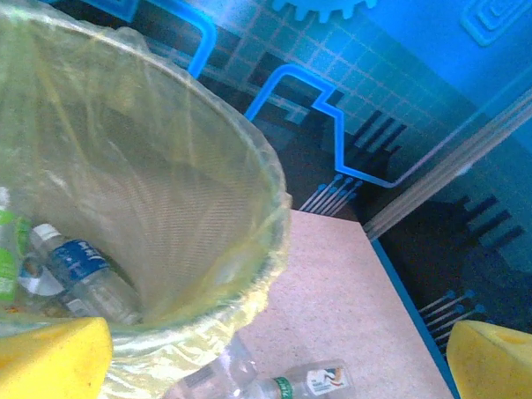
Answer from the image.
<question>If the bottle at (83, 272) were slid straight up to the top edge of the photo, would it still be in the left half?</question>
<answer>Yes.</answer>
<question>Which side of the frame, left or right, holds the bottle at (83, 272)?</question>
<answer>Left.</answer>
